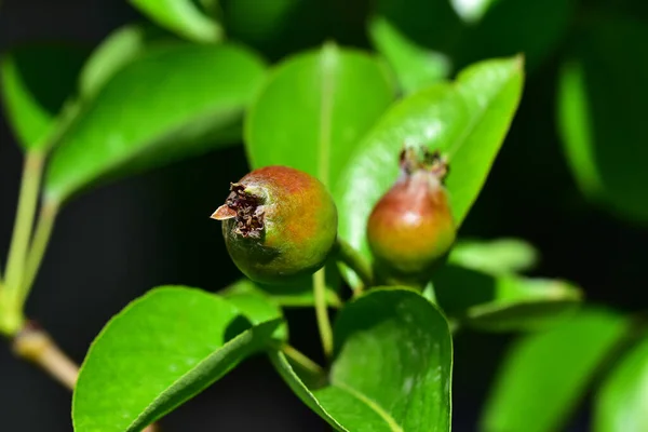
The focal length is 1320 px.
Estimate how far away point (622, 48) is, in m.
0.334
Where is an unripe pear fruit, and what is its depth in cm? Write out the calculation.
Pixel: (413, 220)
Opposite edges: (399, 282), (427, 150)
Size in pixels = sqrt((427 - 399)^2 + (282 - 150)^2) = 135 px
Actual size ≈ 2.5 cm
Distance from the camera = focal length * actual size / size in pixels = 1320 * 2.5 / 135 = 24.4 cm
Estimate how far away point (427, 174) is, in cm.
24.9
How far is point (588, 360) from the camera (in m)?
0.360
